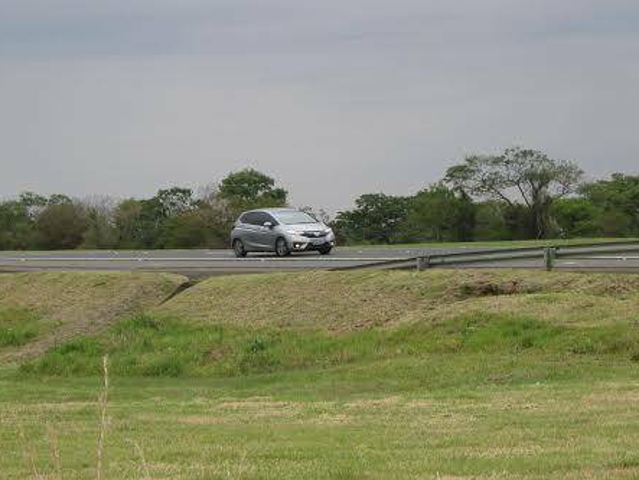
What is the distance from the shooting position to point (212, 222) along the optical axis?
239 ft

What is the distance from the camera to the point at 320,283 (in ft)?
121

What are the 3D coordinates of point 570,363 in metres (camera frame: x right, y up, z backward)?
(4.95, -2.45, -26.78)

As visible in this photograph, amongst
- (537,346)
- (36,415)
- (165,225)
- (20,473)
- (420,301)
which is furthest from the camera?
(165,225)

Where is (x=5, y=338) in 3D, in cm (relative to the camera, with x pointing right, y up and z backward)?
(-901, -281, -3842)

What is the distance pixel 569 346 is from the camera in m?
27.8

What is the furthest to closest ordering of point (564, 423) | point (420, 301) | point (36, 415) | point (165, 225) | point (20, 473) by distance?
point (165, 225), point (420, 301), point (36, 415), point (564, 423), point (20, 473)

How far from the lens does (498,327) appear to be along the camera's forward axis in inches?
1178

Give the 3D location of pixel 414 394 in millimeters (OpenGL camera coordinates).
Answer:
(1748, -2838, -24845)

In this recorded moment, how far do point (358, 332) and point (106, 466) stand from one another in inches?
654

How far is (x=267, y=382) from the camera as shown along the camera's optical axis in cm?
2910

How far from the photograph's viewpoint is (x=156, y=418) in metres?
22.1

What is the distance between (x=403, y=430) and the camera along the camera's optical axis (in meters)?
18.8

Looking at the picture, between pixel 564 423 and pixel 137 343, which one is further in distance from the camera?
pixel 137 343

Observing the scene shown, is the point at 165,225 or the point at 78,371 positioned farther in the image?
the point at 165,225

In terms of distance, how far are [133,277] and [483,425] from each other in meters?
24.9

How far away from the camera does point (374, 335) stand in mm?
31752

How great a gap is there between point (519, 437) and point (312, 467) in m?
3.27

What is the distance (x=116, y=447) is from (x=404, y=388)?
9.44 meters

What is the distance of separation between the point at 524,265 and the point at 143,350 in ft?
33.5

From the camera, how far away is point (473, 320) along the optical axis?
3081cm

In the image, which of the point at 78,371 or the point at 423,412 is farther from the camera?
the point at 78,371

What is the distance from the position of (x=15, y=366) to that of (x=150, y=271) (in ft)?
31.2
